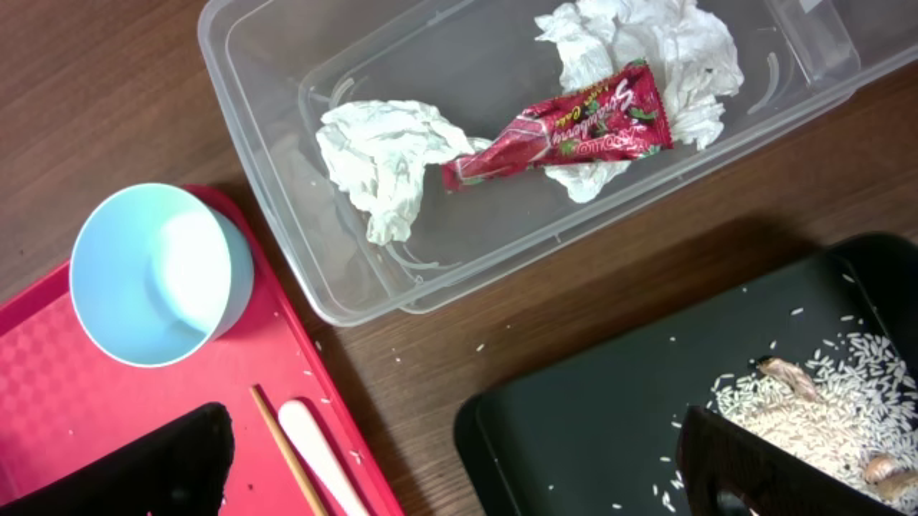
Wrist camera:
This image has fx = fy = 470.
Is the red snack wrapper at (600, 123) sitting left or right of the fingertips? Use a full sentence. Relative to my fingers, the red snack wrapper is on my right.
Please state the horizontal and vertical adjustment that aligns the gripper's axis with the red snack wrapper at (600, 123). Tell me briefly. Shift 8.3cm to the right and 2.9cm up.
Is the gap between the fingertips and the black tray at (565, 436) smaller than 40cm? Yes.
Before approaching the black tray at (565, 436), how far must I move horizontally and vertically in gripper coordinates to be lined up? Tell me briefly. It's 7.0cm to the right and 15.8cm down.
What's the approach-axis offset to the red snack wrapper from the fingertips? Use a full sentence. Along the gripper's pointing direction, the red snack wrapper lies ahead of the fingertips by 20.7cm.
